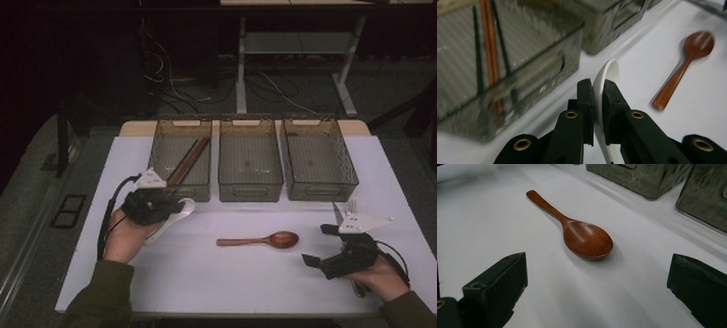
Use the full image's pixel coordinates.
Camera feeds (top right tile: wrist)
[INFO] less depth (point (645, 49) vs point (512, 122)): point (512, 122)
[INFO] point (512, 122) distance from point (645, 49): 8.8 inches
[INFO] sensor-to-point (474, 43) distance: 8.8 inches
[INFO] point (486, 69) distance from viewpoint: 8.0 inches
[INFO] depth of point (487, 45): 8.8 inches
[INFO] distance from camera to point (479, 85): 7.5 inches
[INFO] point (488, 40) depth: 9.0 inches
